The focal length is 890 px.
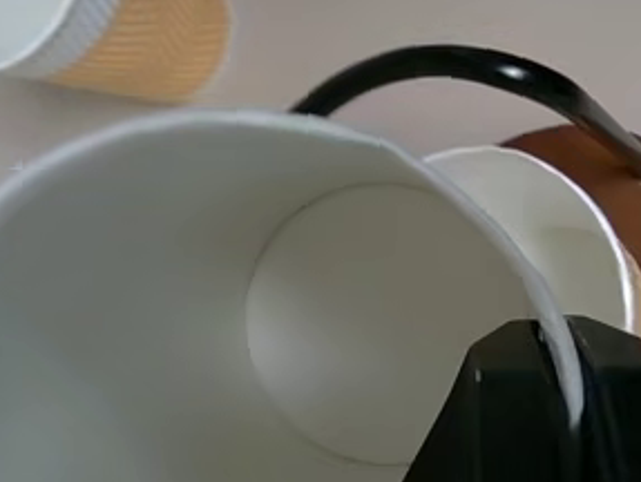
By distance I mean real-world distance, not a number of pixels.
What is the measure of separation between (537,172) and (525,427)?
4.86 inches

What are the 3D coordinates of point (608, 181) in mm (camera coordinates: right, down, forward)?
(86, -18, 255)

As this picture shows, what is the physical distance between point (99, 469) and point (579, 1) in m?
0.22

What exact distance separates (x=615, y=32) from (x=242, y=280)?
0.575 feet

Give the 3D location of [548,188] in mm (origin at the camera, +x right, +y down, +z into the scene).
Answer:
(49, -11, 186)

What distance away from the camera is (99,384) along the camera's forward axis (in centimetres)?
10.5

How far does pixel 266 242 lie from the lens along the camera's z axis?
0.14 meters

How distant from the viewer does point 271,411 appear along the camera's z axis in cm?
15.0

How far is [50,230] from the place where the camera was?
82 millimetres

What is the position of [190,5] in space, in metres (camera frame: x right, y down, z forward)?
(-0.042, -0.079, 0.309)

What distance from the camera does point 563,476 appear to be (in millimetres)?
68

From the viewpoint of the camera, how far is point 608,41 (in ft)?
0.87

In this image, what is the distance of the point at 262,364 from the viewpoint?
0.505 ft

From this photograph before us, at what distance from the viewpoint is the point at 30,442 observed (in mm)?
92

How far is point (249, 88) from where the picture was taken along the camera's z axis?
0.33m
